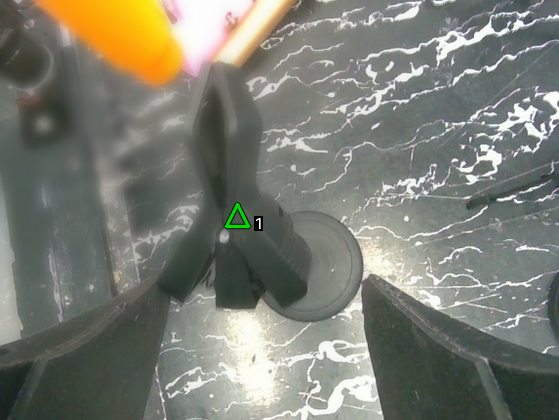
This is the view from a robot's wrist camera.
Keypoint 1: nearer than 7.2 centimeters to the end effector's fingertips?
yep
